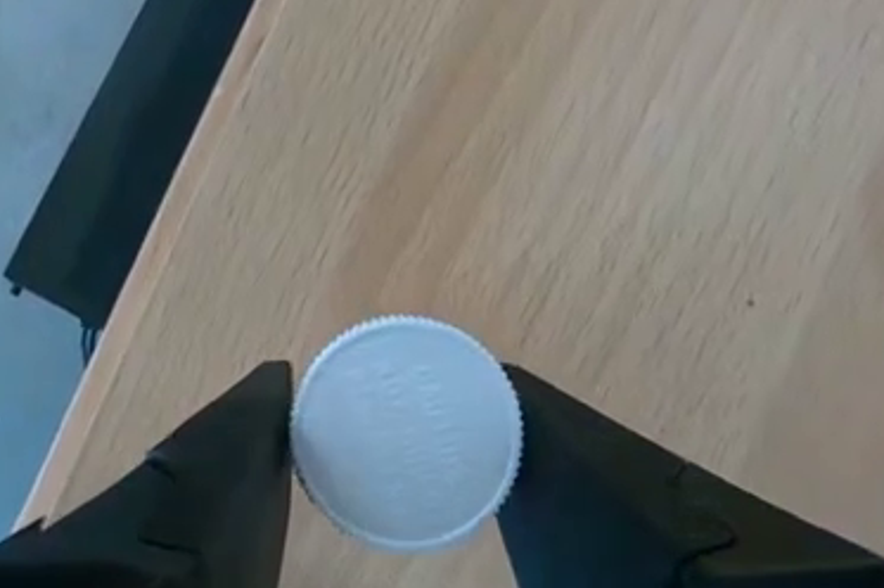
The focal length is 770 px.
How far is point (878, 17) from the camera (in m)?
0.138
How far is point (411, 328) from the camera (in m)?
0.087
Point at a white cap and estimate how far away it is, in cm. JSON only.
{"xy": [408, 413], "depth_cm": 8.5}
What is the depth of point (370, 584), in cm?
14.2
